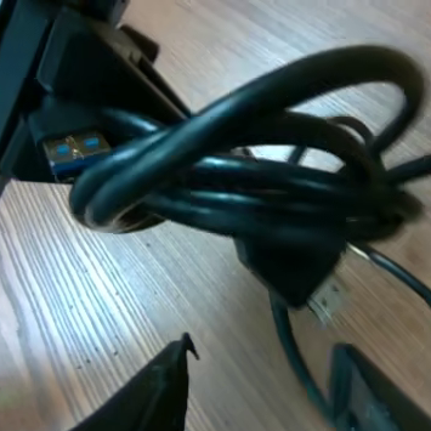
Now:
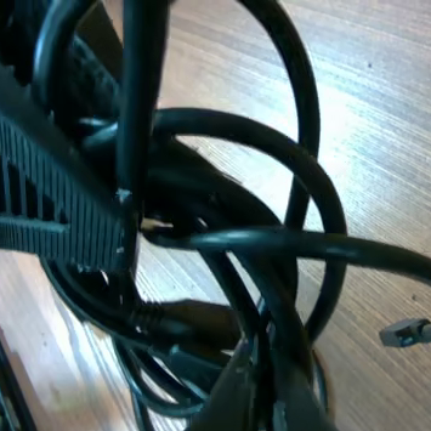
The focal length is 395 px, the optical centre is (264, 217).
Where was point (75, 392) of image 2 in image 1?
[19, 389]
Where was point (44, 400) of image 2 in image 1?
out of view
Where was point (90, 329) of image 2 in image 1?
[45, 323]
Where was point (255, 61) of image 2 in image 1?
[281, 45]
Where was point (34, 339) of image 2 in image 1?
out of view
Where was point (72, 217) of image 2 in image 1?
moved
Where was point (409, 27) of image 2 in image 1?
out of view
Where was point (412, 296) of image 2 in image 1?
out of view
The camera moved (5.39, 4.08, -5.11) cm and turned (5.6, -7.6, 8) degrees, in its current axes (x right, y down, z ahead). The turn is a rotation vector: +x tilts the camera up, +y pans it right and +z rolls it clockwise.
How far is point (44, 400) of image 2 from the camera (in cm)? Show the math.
Same point in image 1: out of view, so can't triangulate
Estimated depth ≈ 46.1 cm
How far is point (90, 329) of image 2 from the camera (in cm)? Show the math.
Same point in image 1: (45, 323)
Lens distortion: small
With the camera's turn undone = (45, 323) rotated by (-5.6, 7.6, -8) degrees = (122, 383)
Disparity in y = 383 − 329 = 54 px
Pixels from centre = 383 − 217 = 166 px
Depth = (focal length × move down − pixels from centre × move ahead) ÷ disparity = (395 × 4.08 − 166 × (-5.11)) ÷ 54 = (1611.6 − (-848.26)) ÷ 54 = 2459.86 ÷ 54 = 45.6 cm
